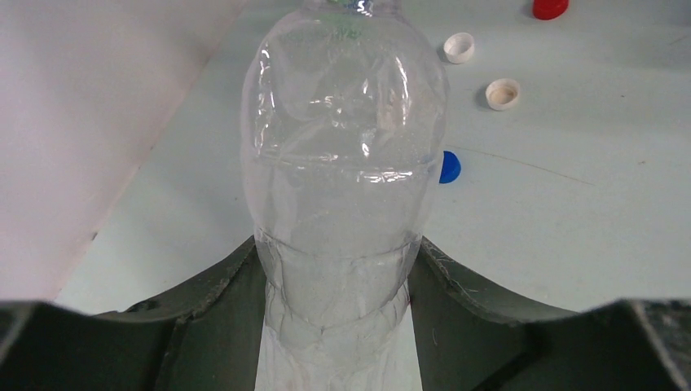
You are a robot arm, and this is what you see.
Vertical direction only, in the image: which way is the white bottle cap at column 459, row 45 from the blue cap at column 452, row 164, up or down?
up
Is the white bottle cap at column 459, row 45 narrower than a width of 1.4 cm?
nope
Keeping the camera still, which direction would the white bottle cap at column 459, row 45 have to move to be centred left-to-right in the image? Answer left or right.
left
